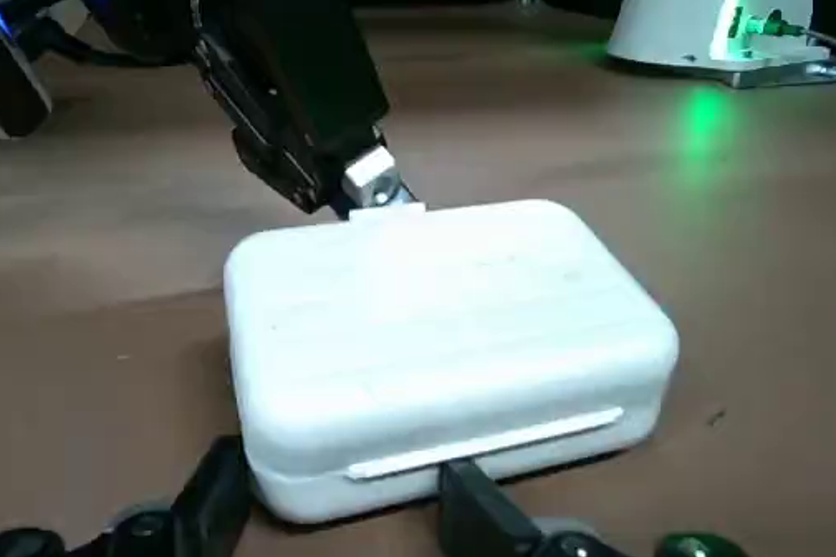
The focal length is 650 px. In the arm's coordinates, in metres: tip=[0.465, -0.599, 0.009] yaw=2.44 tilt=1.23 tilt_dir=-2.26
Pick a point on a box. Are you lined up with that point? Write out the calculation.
Box: at (432, 327)
Going straight down, the gripper lands at: (351, 469)
Offset right in the image ~ 0.019 m
Offset up in the image ~ 0.011 m
Image right, in the arm's axes = (cos(yaw), sin(yaw)) = (cos(2.44), sin(2.44)) = (-0.764, 0.645)
Image up, in the arm's axes = (-sin(yaw), cos(yaw)) = (-0.645, -0.764)
Move = offset right * image right + offset up * image up = 0.019 * (-0.764, 0.645) + 0.011 * (-0.645, -0.764) = (-0.022, 0.004) m
New position = tip + move = (0.465, -0.599) + (-0.022, 0.004) = (0.443, -0.595) m
Distance to move = sqrt((-0.022)**2 + 0.004**2) = 0.022 m
Lined up (within 0.02 m)? 0.022 >= 0.02, so no
